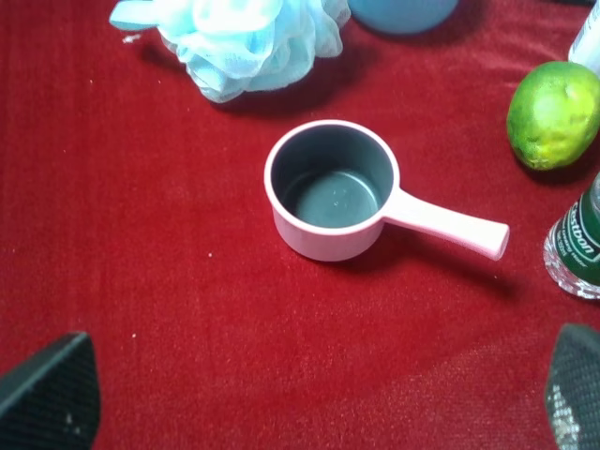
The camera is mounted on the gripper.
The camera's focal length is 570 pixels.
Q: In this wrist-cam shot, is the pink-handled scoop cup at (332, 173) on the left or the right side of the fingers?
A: Right
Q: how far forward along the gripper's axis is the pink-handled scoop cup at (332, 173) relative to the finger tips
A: Roughly 12 in
